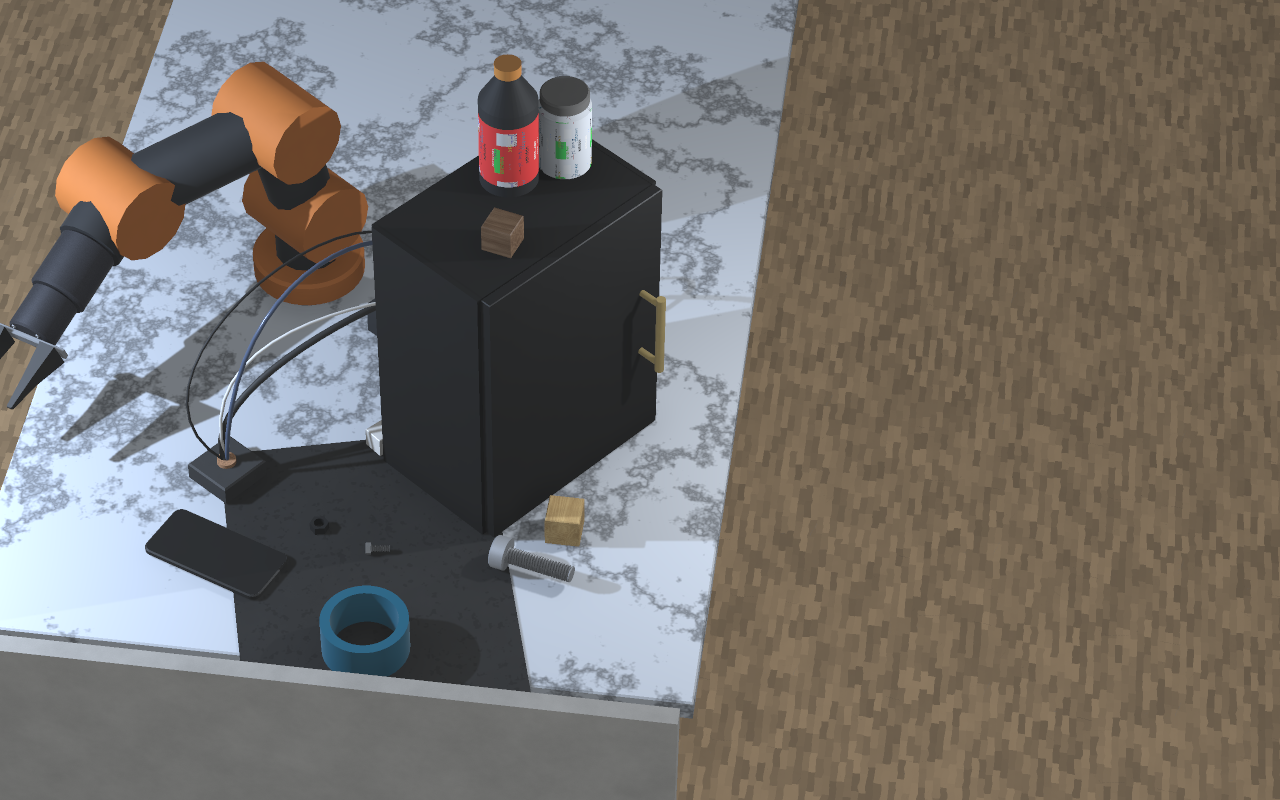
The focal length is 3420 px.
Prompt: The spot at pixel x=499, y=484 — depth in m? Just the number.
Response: 3.87

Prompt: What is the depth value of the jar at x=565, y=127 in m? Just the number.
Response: 3.74

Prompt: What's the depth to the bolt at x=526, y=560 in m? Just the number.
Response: 3.87

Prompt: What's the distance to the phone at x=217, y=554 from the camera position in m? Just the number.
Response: 3.89

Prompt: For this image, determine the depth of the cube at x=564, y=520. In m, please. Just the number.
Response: 3.89

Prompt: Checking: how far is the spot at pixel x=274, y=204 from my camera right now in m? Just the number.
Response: 4.11

